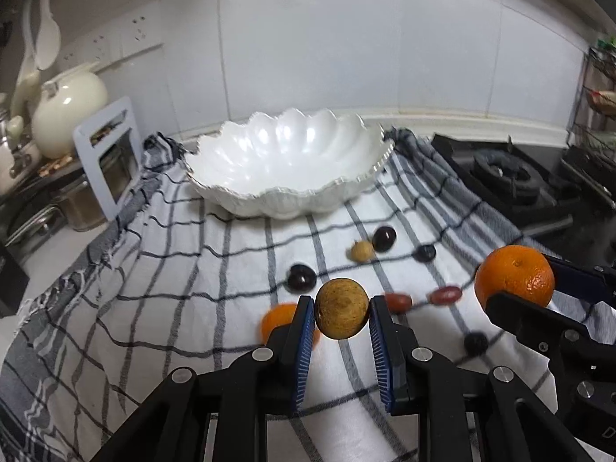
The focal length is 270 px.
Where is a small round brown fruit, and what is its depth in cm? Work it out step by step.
Pixel: (340, 301)
Edge pixels: (315, 308), (367, 308)
Apparent span = 367 − 315 = 52 px
Actual span ≈ 2.3 cm
Depth = focal length × actual span / apparent span = 270 × 2.3 / 52 = 11.9 cm
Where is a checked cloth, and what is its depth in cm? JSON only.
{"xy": [176, 285], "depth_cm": 24.4}
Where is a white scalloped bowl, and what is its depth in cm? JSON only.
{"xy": [294, 164], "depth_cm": 42.4}
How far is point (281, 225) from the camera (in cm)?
31.7
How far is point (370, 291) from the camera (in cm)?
24.9
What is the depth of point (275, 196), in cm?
25.2
